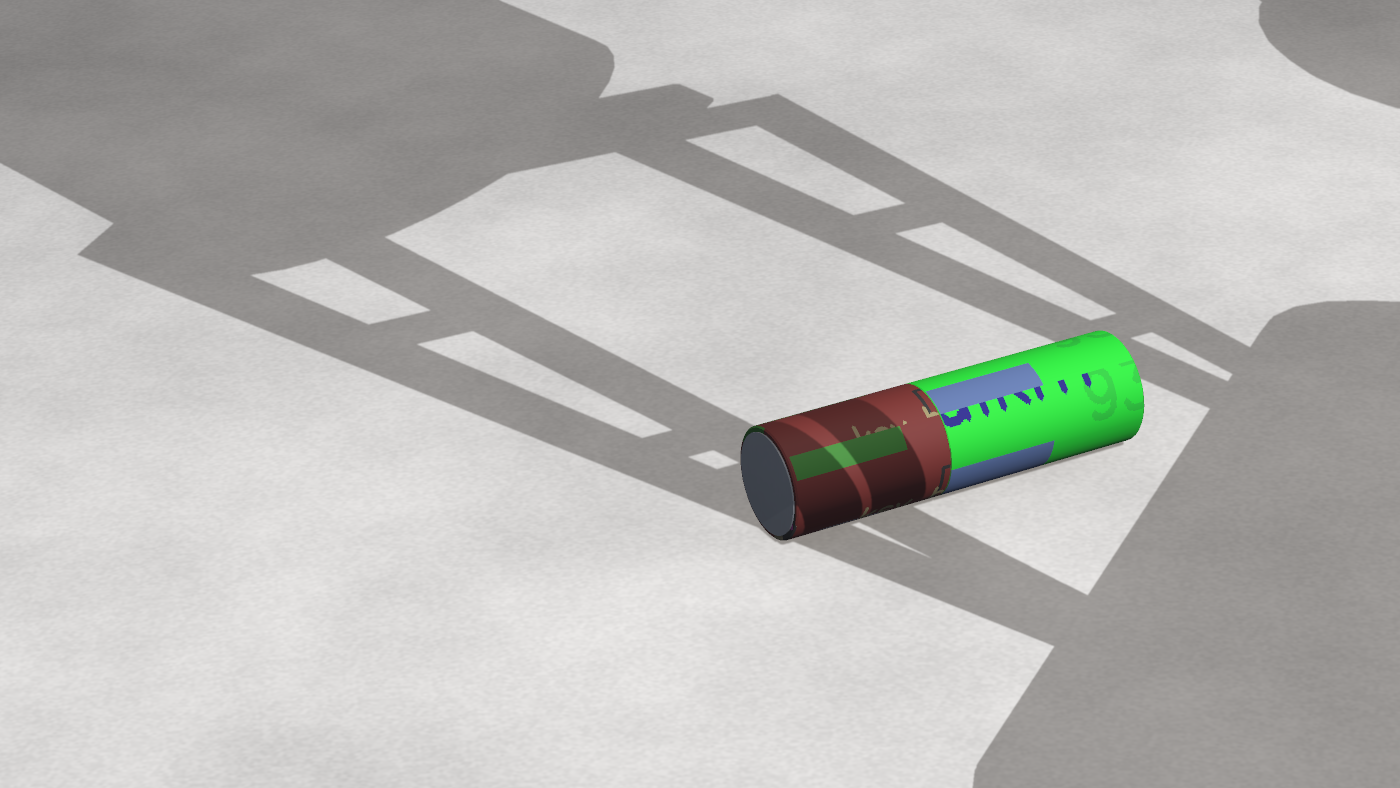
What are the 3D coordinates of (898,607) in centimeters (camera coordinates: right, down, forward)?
(2.3, 2.5, 41.1)

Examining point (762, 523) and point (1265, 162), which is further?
point (1265, 162)

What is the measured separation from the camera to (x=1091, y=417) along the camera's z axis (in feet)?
1.428

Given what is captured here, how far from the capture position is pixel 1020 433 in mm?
431

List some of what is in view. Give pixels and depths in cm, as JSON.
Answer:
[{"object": "battery", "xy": [940, 434], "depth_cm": 42.6}]

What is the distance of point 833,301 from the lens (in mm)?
487

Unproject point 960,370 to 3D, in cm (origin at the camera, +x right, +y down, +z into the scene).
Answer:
(3.2, -0.3, 43.4)

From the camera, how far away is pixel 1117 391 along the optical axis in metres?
0.436

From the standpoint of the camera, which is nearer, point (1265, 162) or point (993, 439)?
point (993, 439)

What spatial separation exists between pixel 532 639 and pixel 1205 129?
17.6cm

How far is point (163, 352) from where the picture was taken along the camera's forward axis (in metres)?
0.481

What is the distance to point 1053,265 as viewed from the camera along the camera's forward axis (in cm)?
49.5

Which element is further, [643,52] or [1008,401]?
[643,52]

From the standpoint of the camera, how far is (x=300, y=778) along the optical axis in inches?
15.06

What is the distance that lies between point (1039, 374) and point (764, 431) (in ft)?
0.120

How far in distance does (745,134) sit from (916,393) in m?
0.123

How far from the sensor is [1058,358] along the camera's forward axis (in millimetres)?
436
